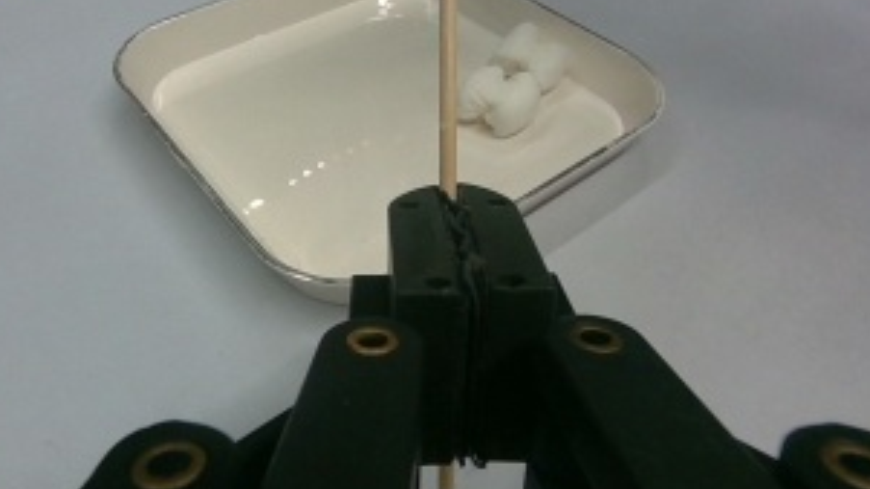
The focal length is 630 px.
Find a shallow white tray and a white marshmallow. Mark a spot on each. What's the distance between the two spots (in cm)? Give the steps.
Shallow white tray: pixel (281, 82), depth ≈ 24.1 cm
White marshmallow: pixel (515, 96), depth ≈ 20.9 cm
Gap across the image ≈ 8.4 cm
Depth gap = 24.1 - 20.9 = 3.2 cm
Straight-line distance = sqrt(gap across the image^2 + depth gap^2) = sqrt(8.4^2 + 3.2^2) = 9.0 cm
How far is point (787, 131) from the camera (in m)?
0.22
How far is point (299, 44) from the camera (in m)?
0.26
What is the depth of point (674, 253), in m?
0.19
